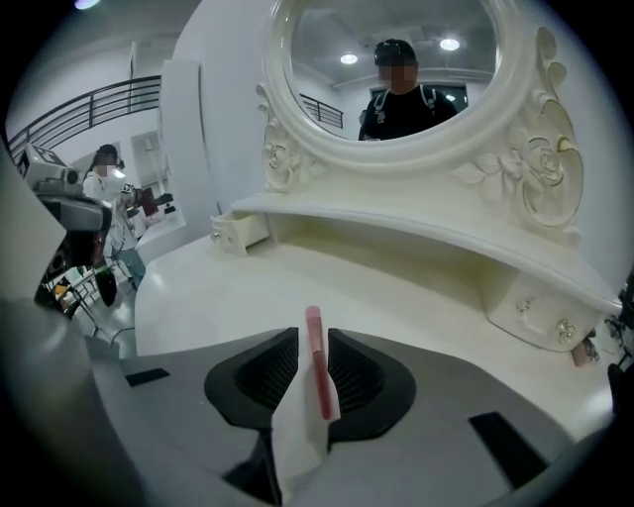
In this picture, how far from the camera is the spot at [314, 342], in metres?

Roughly 0.131 m.

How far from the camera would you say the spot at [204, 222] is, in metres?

Roughly 0.845 m.

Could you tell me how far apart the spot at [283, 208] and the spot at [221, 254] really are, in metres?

Roughly 0.190 m.

